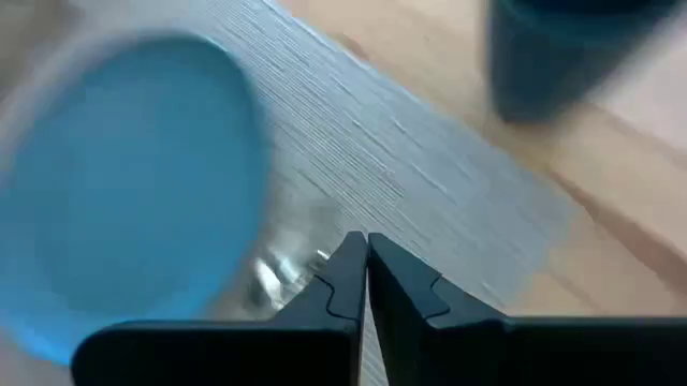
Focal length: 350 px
closest to cam between pixel column 403, row 286 and pixel column 651, row 260? -> pixel column 403, row 286
closest to cam between pixel column 210, row 24 and pixel column 453, row 268? -> pixel column 453, row 268
closest to cam between pixel column 203, row 134 and pixel column 438, row 115? -> pixel column 438, row 115
Q: distance between pixel column 210, row 24 and pixel column 651, row 260? -> approx. 36.1 centimeters
distance from pixel column 203, row 134 to pixel column 470, row 227? -> approx. 21.2 centimeters
Camera-to-pixel column 470, row 227 range? -> approx. 20.6 centimeters
distance pixel column 438, row 115 and pixel column 403, row 286 -> approx. 18.3 centimeters
